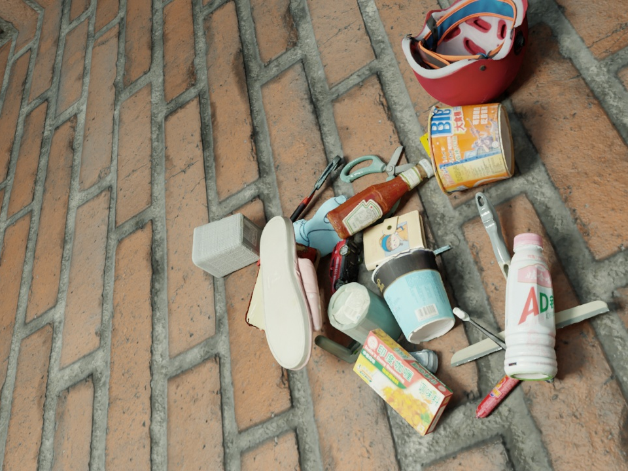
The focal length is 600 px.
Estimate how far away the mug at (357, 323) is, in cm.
96.2
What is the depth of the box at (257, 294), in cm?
107.7
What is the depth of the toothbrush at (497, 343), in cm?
85.2
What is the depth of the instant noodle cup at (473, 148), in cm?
98.1
